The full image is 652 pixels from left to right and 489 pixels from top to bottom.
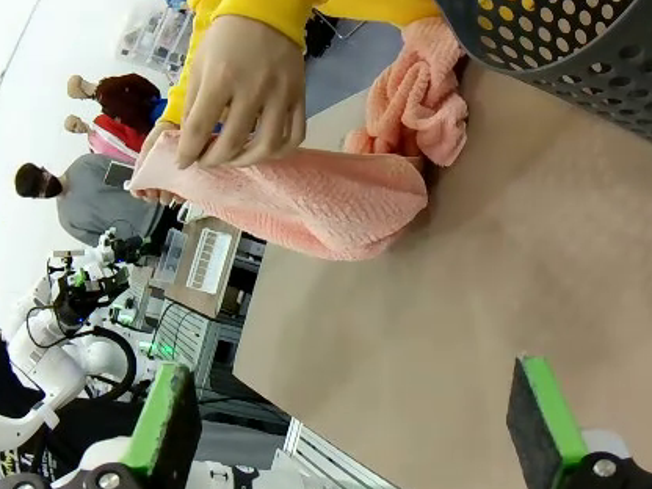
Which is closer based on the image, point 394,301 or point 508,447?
point 508,447

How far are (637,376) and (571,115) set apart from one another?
28.0 cm

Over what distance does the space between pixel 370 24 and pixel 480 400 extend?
332.7cm

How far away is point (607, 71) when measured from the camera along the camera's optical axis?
0.946 ft

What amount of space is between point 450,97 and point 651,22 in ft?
1.393

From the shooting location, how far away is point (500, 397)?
51.7cm

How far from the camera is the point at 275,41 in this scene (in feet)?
1.414

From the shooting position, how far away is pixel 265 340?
3.583ft

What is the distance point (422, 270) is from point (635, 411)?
0.356 metres

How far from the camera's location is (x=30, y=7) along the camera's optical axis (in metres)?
3.684

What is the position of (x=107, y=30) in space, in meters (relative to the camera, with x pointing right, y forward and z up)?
(-1.704, 3.958, 1.645)

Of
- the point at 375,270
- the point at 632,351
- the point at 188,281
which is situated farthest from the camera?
the point at 188,281

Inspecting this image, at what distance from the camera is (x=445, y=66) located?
66.0cm

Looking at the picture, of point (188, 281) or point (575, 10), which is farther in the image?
point (188, 281)

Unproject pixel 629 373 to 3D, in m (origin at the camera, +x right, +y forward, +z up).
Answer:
(0.239, 0.397, -0.105)

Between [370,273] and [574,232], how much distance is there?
0.365 m

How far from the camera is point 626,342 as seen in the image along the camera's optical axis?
1.342ft

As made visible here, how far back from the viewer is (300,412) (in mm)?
877

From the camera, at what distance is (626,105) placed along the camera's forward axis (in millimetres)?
324

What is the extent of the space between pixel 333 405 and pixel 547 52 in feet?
1.828

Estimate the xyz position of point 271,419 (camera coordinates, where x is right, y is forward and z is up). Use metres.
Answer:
(-0.238, 2.407, -0.769)

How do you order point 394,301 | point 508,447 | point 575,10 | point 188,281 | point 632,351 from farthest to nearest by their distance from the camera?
point 188,281 > point 394,301 > point 508,447 > point 575,10 > point 632,351
